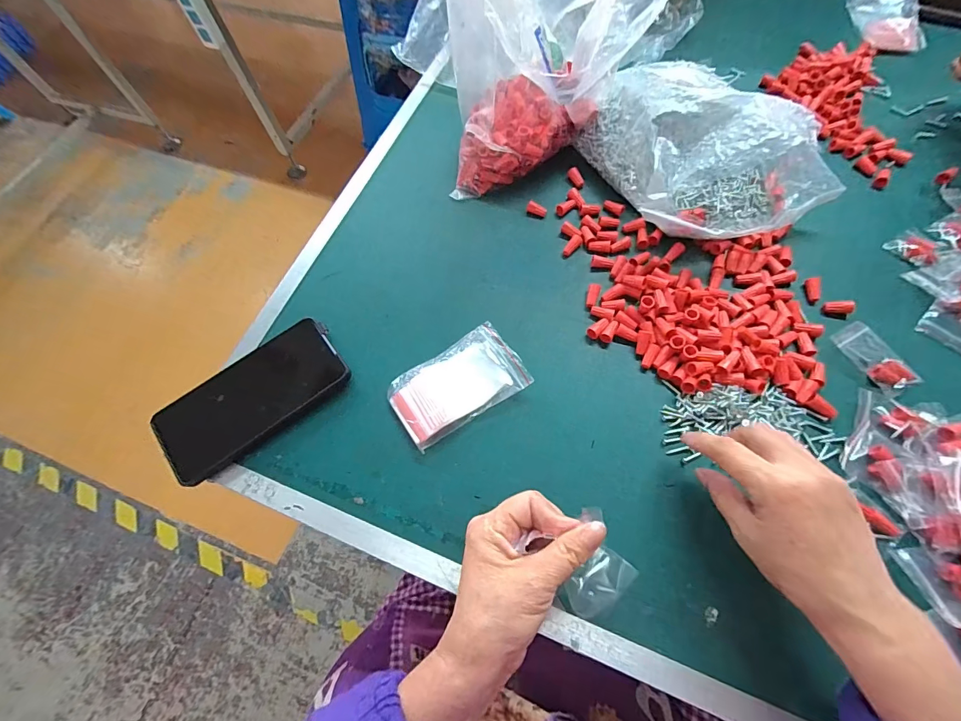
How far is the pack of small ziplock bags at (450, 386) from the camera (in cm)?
37.0
